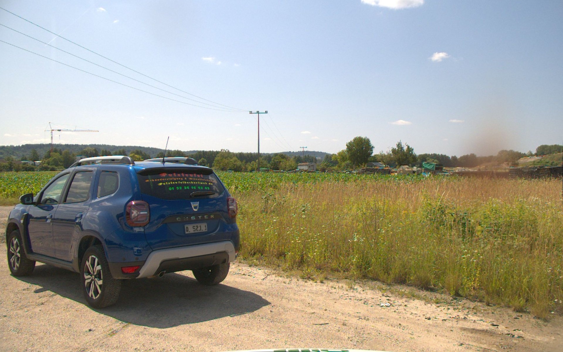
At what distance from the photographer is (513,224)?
7648mm

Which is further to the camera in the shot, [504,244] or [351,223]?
[351,223]

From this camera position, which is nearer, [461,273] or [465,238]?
[461,273]

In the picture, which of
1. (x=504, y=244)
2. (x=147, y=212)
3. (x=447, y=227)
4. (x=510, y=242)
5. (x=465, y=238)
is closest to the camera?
(x=147, y=212)

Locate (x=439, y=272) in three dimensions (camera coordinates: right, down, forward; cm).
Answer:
(216, 132, 664)

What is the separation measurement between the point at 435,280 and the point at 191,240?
3.41 metres

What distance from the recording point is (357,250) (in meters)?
7.15

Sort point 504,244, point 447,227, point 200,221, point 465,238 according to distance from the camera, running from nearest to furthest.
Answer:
point 200,221 < point 504,244 < point 465,238 < point 447,227

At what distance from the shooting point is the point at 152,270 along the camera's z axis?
16.6ft

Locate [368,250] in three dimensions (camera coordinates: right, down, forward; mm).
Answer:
(1283, 1140, 7374)

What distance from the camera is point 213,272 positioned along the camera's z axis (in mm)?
6485

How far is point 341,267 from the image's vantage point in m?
7.34

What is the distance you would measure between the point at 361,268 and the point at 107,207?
376cm

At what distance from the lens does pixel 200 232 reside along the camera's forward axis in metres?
5.63

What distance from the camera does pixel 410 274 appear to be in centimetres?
668

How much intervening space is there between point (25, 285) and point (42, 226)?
2.60 ft

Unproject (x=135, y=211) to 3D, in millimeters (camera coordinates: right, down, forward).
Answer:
(-1610, 386, 5069)

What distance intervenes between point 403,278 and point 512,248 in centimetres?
153

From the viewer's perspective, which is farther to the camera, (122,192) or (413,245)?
(413,245)

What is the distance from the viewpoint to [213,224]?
18.7 ft

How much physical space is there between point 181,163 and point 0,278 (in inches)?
140

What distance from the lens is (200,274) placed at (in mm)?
6662

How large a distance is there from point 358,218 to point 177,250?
11.9 feet
